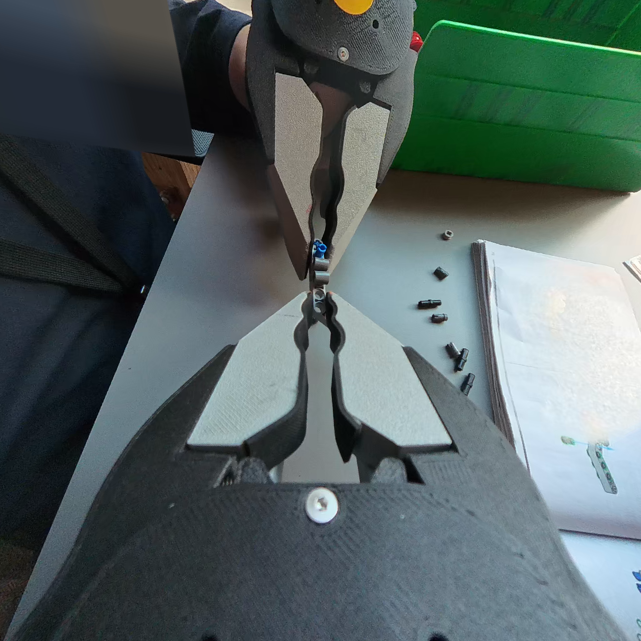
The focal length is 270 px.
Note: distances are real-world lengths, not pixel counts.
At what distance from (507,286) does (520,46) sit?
147mm

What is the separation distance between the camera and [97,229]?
18.4cm

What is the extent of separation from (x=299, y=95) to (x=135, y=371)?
0.583 feet

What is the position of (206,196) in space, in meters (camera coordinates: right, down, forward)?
(-0.093, -0.101, 0.218)

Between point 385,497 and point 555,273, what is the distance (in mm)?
256

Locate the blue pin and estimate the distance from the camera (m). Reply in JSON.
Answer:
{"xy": [320, 248], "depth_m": 0.156}

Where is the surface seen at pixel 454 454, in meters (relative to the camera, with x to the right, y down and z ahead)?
(0.031, 0.031, 0.063)

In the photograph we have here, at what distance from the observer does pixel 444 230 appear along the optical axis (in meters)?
0.232

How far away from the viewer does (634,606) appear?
0.127 m

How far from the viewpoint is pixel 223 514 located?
0.048 metres

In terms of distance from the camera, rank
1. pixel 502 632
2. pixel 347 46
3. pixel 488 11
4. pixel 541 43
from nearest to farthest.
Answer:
pixel 502 632
pixel 347 46
pixel 541 43
pixel 488 11

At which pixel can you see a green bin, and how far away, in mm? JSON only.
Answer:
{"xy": [520, 111], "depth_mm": 198}

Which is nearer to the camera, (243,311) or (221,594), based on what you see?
(221,594)

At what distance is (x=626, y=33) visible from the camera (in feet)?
0.958

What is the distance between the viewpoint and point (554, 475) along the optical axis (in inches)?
5.93

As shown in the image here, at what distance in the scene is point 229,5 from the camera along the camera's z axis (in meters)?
0.373

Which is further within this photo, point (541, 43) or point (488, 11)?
point (488, 11)

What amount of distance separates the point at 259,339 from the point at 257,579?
67mm

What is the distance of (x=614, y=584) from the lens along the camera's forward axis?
0.432 ft

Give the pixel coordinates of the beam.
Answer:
(319, 294)
